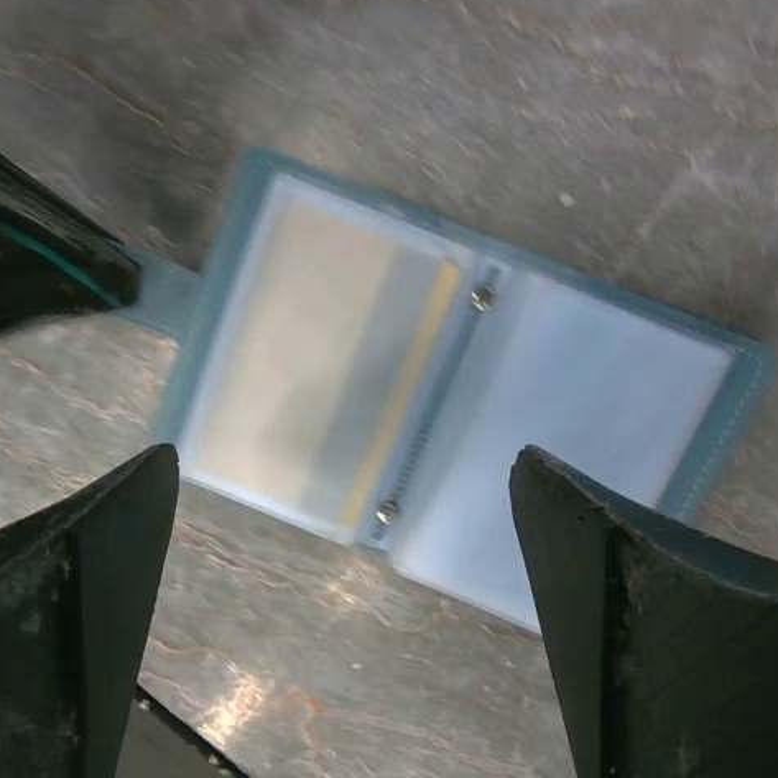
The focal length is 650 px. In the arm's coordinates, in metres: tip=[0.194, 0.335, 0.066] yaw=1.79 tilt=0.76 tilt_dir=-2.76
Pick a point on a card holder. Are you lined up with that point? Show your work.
Card holder: at (377, 351)
Going straight down, the gripper lands at: (367, 419)
Error right in the image ~ 0.003 m
Error up in the image ~ 0.022 m
Image right, in the arm's axes = (cos(yaw), sin(yaw)) = (cos(1.79), sin(1.79)) = (-0.217, 0.976)
Image up, in the arm's axes = (-sin(yaw), cos(yaw)) = (-0.976, -0.217)
Move = error right * image right + error up * image up = 0.003 * (-0.217, 0.976) + 0.022 * (-0.976, -0.217) = (-0.022, -0.002) m
Goal = tip + move = (0.194, 0.335) + (-0.022, -0.002) = (0.172, 0.333) m
Distance to move = sqrt((-0.022)**2 + (-0.002)**2) = 0.022 m
Lined up (within 0.02 m)? 0.022 >= 0.02, so no
